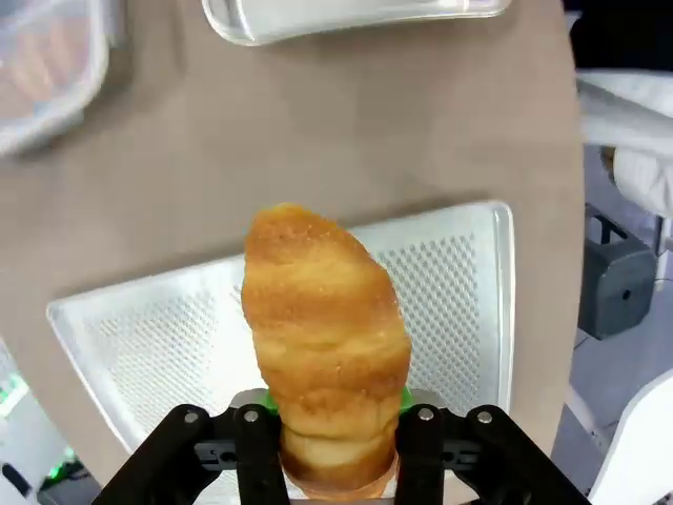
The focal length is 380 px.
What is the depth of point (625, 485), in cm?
49.0
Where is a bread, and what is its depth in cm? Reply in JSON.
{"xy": [327, 317], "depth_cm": 9.5}
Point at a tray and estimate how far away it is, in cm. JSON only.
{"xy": [452, 285], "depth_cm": 29.9}
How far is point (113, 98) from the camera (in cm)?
23.0
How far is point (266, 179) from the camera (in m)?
0.26
